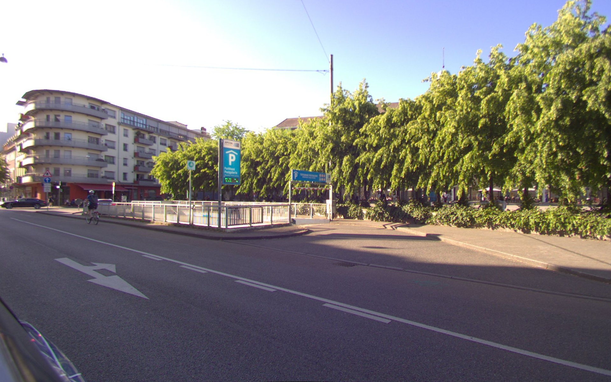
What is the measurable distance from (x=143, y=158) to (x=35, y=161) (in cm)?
1804

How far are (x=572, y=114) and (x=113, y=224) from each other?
2203 centimetres

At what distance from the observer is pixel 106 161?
58.3m

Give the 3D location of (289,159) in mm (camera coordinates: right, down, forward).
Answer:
(-938, -2461, 26565)

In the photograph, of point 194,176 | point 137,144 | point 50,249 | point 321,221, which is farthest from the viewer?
point 137,144

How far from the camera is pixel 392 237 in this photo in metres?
11.9

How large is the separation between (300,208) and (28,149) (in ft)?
175

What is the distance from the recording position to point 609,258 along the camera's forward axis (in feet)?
25.2

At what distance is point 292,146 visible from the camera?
25301mm

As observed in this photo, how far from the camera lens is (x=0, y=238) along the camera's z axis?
1173 cm

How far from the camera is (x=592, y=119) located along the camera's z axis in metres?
10.3

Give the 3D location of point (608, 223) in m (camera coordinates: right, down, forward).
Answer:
(10.03, 1.05, 10.35)

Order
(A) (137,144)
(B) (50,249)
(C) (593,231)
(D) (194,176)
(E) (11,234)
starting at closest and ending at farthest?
1. (B) (50,249)
2. (C) (593,231)
3. (E) (11,234)
4. (D) (194,176)
5. (A) (137,144)

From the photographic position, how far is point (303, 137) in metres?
24.1

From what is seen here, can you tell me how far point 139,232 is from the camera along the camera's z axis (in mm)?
14354

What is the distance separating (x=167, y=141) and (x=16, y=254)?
7070 centimetres

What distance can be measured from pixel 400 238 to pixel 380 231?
2227 mm

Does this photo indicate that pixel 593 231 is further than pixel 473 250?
Yes

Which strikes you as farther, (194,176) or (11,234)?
(194,176)

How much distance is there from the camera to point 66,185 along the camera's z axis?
5190cm

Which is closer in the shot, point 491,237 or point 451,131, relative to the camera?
point 491,237

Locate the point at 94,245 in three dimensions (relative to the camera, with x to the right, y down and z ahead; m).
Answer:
(-6.67, 1.74, 10.26)

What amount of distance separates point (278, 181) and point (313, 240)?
16.3 metres
